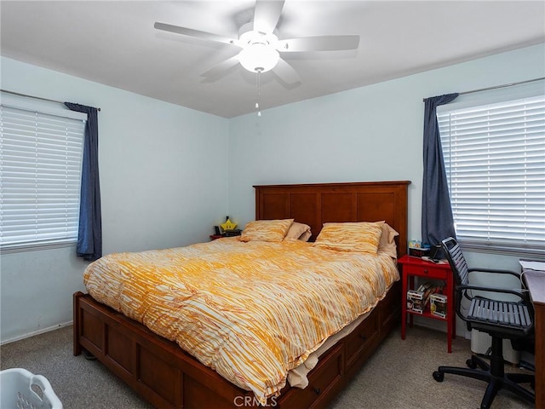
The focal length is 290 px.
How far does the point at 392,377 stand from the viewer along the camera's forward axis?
7.07 ft

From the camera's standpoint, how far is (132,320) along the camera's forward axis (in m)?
1.90

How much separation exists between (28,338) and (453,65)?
4.95m

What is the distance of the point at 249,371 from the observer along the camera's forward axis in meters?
1.22

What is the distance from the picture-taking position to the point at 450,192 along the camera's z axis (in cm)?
287

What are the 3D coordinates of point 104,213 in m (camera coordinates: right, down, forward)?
(-1.97, 0.10, 3.37)

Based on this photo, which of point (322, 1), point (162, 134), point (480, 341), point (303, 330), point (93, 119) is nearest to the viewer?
point (303, 330)

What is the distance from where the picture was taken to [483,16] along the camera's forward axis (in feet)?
6.83

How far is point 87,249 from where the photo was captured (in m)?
3.09

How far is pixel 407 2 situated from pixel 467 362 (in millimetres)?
2699

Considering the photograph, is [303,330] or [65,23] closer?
[303,330]

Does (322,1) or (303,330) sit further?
(322,1)

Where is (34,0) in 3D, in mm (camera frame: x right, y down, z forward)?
(-1592, -1364, 1927)

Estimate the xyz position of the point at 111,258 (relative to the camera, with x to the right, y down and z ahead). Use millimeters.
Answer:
(-1288, 434, 2312)

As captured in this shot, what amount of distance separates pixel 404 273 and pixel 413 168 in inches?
44.9

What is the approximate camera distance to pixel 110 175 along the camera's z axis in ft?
11.2

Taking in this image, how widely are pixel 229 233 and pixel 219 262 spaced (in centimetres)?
195

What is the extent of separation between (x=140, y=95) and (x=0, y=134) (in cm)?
151

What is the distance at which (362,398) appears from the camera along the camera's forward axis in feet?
6.31

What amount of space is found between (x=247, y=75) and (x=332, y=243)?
2011mm

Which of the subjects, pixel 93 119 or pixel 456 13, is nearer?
pixel 456 13

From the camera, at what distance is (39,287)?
2.94 meters

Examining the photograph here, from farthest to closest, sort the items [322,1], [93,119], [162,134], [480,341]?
[162,134] > [93,119] > [480,341] > [322,1]
